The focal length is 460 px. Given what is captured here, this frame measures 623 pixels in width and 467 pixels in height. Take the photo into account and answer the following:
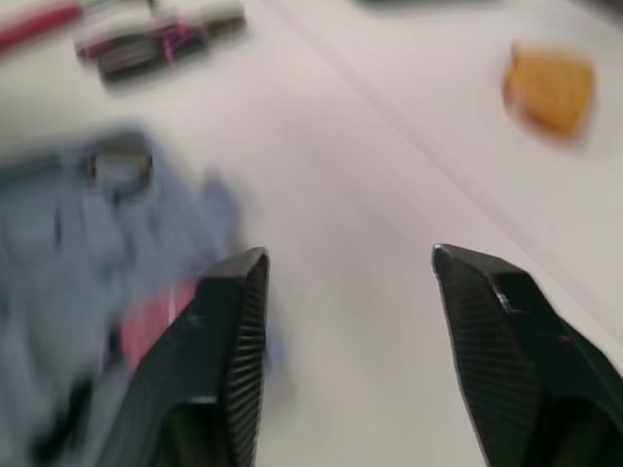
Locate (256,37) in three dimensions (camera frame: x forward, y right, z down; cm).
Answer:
(42.6, -5.2, -18.5)

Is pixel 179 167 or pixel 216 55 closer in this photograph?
pixel 179 167

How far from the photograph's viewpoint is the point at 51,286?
0.24 meters

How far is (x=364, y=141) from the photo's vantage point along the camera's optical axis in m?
0.35

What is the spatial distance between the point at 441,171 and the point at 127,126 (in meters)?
0.23

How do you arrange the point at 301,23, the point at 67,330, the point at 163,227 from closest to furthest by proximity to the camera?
the point at 67,330
the point at 163,227
the point at 301,23

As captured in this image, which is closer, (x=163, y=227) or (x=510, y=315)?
(x=510, y=315)

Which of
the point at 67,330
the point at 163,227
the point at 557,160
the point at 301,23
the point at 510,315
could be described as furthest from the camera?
the point at 301,23

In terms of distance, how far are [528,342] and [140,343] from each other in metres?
0.20

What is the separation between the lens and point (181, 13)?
1.427ft

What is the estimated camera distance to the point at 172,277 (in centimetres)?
25.0

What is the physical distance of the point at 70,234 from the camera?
0.853 ft

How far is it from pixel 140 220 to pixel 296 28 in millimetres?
278

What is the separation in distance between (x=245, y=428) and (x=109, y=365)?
176 millimetres

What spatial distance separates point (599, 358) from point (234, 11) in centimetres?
45.4

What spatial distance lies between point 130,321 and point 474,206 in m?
0.24

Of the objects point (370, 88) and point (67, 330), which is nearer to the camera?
point (67, 330)

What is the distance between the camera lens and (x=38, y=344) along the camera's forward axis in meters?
0.22

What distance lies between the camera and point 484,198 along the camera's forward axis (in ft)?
1.09

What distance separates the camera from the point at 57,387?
20.7 cm

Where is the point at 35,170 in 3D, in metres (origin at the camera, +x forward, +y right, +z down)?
(0.282, -0.173, -0.040)

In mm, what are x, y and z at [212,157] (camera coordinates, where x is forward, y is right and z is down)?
(318, -69, -53)

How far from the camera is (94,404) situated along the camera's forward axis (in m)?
0.21
